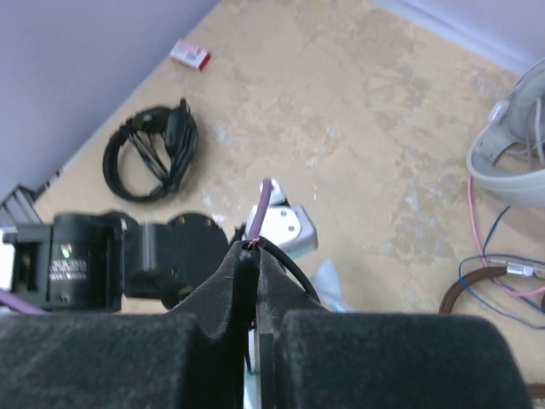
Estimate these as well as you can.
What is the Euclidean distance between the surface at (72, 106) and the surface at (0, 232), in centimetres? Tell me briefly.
~51.3 centimeters
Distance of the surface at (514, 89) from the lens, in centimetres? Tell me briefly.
About 48.1 centimeters.
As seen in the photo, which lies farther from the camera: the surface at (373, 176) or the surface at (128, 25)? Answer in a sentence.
The surface at (128, 25) lies farther out.
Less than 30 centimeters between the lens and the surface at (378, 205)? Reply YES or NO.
NO.
